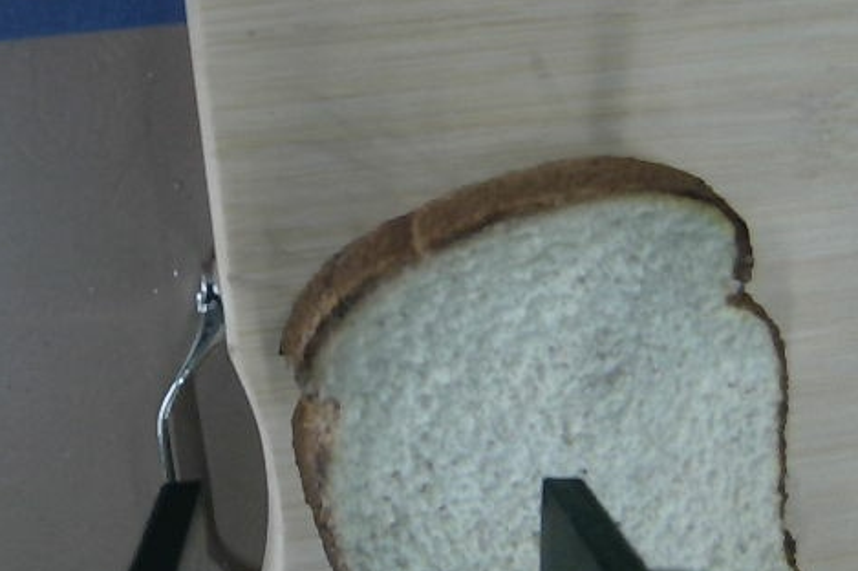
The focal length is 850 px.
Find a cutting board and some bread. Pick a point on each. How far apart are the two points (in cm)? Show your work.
Cutting board: at (379, 72), depth ~ 15.3 cm
Bread: at (553, 323), depth ~ 16.6 cm
Difference in the image plane ~ 5.8 cm
Depth difference = 16.6 - 15.3 = 1.3 cm
Straight-line distance = sqrt(difference in the image plane**2 + depth difference**2) = sqrt(5.8**2 + 1.3**2) = 5.9 cm
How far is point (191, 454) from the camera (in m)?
0.20
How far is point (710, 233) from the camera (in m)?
0.16
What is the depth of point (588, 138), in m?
0.16
